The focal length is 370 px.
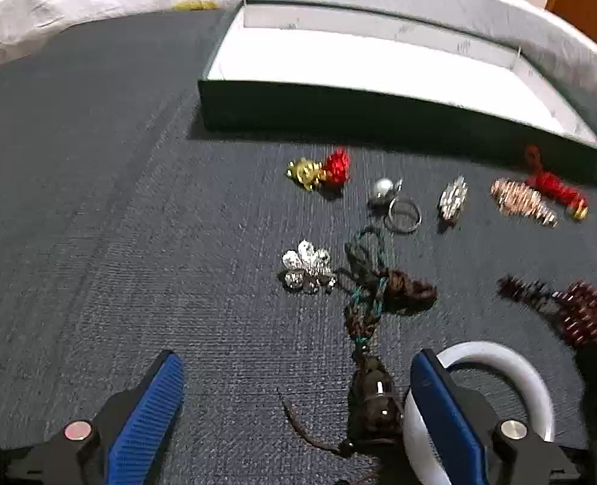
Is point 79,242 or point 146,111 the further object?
point 146,111

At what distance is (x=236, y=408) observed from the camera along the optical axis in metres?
0.119

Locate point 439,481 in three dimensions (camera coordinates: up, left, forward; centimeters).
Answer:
(-8.1, -4.9, 10.0)

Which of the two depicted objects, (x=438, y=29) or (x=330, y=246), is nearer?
(x=330, y=246)

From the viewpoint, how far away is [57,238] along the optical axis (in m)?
0.158

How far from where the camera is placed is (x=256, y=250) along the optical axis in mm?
164

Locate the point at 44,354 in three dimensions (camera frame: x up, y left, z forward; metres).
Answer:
(-0.045, 0.105, 0.121)

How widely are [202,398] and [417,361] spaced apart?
0.075 m

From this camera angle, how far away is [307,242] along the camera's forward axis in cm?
15.4

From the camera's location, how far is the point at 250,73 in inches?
10.59

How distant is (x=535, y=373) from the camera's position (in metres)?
0.125

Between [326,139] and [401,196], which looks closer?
[401,196]

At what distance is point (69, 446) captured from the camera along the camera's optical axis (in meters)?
0.059

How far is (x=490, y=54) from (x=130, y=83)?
38.6 cm

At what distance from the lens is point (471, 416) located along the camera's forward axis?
0.243 feet

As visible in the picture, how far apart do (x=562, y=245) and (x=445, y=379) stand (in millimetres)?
162

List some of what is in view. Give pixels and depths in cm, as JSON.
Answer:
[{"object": "dark corded pendant", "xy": [374, 396], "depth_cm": 11.6}]

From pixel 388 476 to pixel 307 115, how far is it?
7.50 inches
